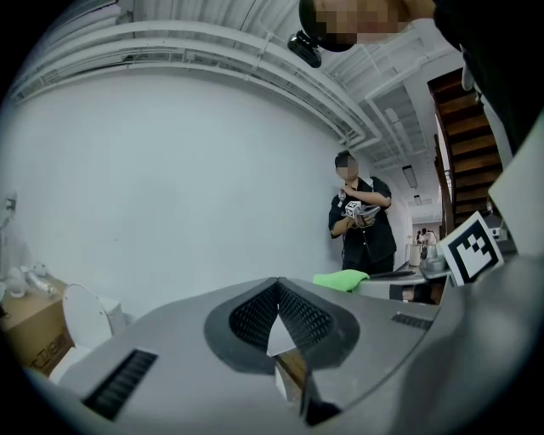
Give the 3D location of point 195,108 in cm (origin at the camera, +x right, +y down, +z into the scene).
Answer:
(-62.4, -88.0, 74.8)

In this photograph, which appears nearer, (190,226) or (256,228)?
(190,226)

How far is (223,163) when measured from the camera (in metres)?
0.826

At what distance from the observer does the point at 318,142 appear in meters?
1.359

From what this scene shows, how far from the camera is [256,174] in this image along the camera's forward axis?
929 mm

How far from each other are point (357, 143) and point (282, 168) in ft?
5.060

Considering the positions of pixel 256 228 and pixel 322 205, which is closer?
pixel 256 228

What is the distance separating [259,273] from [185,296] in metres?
0.504

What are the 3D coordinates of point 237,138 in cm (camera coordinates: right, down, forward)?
(-28.2, -62.4, 89.2)

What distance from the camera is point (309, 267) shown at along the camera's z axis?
104.6 centimetres

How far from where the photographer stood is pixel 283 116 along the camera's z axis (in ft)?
3.808

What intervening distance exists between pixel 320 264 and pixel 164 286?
1202 millimetres

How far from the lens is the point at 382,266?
0.702m

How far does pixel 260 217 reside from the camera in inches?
35.48

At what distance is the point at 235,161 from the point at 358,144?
192.1 cm

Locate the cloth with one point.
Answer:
(342, 279)

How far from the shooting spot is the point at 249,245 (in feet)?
2.755
